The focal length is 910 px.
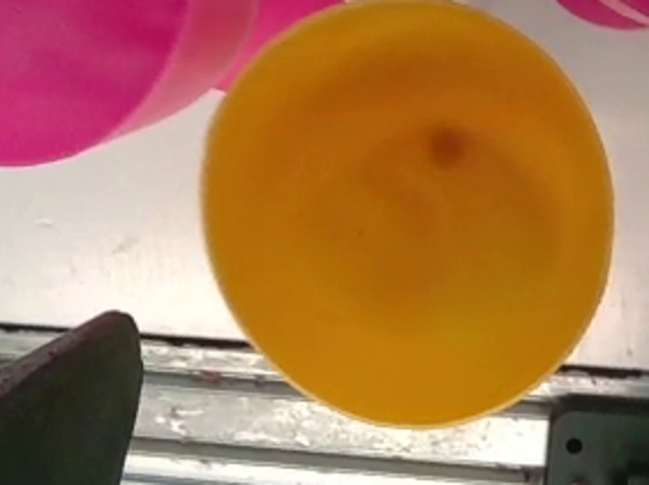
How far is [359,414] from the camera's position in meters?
0.182

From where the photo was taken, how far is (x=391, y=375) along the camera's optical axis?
19.8 cm

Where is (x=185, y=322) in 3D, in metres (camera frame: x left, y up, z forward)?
(0.055, -0.032, 0.371)

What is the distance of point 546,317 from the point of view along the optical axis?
0.607 feet

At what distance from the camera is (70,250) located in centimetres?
37.4

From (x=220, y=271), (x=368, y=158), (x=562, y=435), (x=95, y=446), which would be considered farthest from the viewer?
(x=562, y=435)

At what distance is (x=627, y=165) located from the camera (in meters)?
0.321

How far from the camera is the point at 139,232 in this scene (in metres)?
0.366

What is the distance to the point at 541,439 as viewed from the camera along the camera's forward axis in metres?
0.349

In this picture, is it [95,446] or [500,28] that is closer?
[95,446]

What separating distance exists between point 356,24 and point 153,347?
0.757 ft

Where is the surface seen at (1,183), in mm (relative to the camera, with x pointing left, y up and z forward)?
(128, 24, 373)

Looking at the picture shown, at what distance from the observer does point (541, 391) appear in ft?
1.132

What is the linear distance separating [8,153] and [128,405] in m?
0.072

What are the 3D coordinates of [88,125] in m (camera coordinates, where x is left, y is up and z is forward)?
(0.049, 0.025, 0.196)

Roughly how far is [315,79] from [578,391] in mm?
202

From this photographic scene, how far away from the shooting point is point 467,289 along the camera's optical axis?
0.757 ft

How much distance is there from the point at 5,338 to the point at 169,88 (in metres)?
0.235

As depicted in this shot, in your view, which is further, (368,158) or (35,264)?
(35,264)

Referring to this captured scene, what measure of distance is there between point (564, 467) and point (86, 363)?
0.261 meters

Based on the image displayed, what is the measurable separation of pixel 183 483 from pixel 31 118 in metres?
0.214

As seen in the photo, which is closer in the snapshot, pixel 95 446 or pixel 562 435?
pixel 95 446

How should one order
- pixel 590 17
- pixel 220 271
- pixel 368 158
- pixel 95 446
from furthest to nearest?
pixel 590 17 → pixel 368 158 → pixel 220 271 → pixel 95 446
